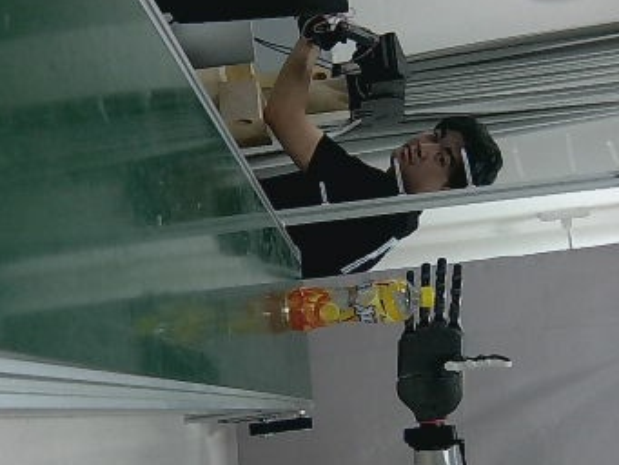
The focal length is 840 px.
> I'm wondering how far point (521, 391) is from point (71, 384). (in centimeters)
About 151.4 centimeters.
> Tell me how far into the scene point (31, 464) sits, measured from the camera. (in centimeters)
About 77.0 centimeters.
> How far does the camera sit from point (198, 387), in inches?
About 23.9 inches.
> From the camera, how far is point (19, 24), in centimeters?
About 34.3 centimeters.
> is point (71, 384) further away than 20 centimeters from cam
Yes.
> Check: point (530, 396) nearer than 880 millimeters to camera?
No.
